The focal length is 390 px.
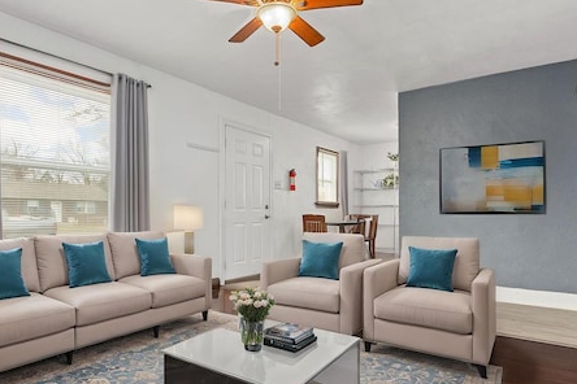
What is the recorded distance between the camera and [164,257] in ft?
12.2

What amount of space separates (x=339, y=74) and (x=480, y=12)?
1790 millimetres

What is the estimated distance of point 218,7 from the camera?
3.28 m

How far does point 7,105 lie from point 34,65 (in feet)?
1.49

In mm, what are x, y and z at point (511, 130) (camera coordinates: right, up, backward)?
(2659, 726, -4723)

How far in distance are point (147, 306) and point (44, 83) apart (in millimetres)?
2342

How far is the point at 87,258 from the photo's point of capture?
3219 millimetres

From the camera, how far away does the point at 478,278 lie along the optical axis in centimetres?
267

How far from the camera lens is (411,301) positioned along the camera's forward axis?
8.92 ft

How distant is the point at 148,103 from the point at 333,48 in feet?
7.21

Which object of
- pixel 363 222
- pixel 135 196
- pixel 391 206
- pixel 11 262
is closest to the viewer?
pixel 11 262

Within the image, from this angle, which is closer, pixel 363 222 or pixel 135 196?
pixel 135 196

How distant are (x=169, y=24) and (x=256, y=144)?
288 centimetres

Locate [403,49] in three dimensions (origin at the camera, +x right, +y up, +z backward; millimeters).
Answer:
(1184, 1453, -4111)

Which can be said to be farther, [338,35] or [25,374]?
[338,35]

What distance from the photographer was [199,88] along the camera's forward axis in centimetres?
528

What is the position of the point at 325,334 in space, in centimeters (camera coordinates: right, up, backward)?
(22, -84, -227)

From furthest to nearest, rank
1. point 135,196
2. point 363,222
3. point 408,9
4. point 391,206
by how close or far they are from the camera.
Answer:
point 391,206
point 363,222
point 135,196
point 408,9

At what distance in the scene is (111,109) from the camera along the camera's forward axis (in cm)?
425

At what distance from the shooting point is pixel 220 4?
10.6ft

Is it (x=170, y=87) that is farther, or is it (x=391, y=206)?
(x=391, y=206)

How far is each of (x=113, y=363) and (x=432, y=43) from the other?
3.98 m

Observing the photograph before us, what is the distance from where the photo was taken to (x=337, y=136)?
8654mm
